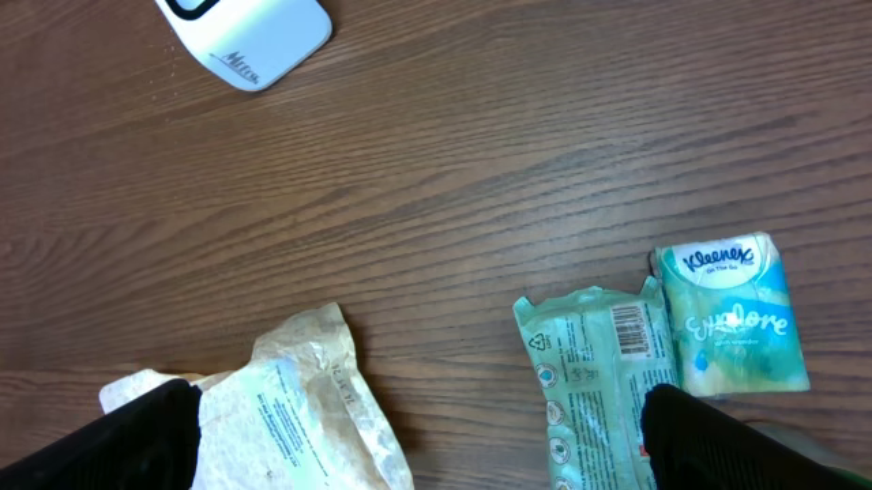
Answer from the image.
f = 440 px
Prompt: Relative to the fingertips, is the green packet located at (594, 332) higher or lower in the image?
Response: Higher.

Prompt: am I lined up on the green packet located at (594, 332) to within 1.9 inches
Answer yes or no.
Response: no

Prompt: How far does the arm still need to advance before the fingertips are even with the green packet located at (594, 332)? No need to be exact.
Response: 0.12 meters forward.

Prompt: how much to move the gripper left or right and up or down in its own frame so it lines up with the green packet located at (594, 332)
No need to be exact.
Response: 0.08 meters right, then 0.07 meters down.

